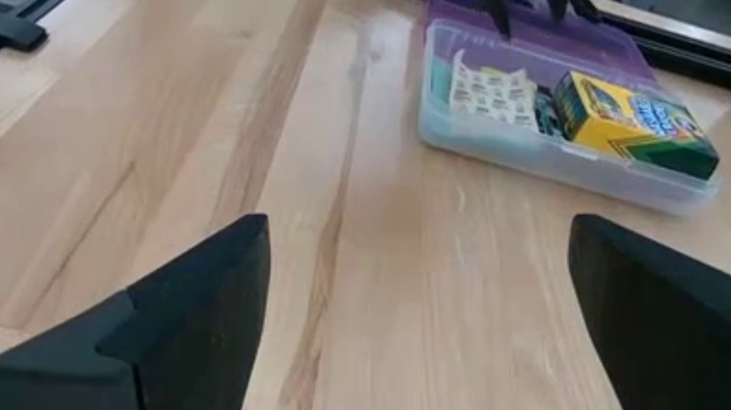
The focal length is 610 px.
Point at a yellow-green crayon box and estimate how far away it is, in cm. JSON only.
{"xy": [629, 123], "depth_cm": 41.1}
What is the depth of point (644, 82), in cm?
48.8
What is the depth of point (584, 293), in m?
0.101
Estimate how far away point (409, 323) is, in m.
0.291
